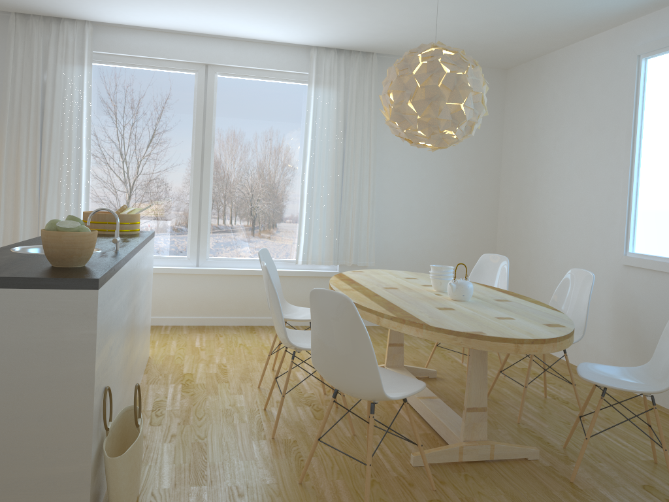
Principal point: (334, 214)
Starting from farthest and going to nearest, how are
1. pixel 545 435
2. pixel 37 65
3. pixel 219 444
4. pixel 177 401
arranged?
pixel 37 65 → pixel 177 401 → pixel 545 435 → pixel 219 444

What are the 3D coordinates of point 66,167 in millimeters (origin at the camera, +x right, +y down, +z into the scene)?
(-2346, -416, 5070)

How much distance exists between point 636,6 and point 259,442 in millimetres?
3742

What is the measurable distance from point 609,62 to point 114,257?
393cm

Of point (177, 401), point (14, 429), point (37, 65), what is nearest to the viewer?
point (14, 429)

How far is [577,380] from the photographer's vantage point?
14.2 ft

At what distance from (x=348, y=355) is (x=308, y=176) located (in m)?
3.37

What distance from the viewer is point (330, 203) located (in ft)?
18.3

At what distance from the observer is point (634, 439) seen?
3267 millimetres

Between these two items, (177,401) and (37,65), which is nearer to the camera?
(177,401)

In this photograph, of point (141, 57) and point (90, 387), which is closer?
point (90, 387)

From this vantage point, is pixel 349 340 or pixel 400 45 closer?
pixel 349 340

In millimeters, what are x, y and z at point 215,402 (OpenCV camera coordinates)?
(-715, 1137, 3488)

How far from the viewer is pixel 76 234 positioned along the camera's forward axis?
2.21m

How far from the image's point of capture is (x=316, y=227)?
18.3 feet

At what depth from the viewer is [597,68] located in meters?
4.65

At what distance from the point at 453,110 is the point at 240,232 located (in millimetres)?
2964

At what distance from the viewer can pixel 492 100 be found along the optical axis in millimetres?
6036

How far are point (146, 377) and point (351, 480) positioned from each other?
1850 mm

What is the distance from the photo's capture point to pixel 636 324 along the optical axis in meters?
4.12

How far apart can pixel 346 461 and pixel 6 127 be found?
4.08 m

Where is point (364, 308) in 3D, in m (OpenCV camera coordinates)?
(0.15, 0.48, 2.97)

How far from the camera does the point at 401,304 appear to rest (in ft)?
10.0
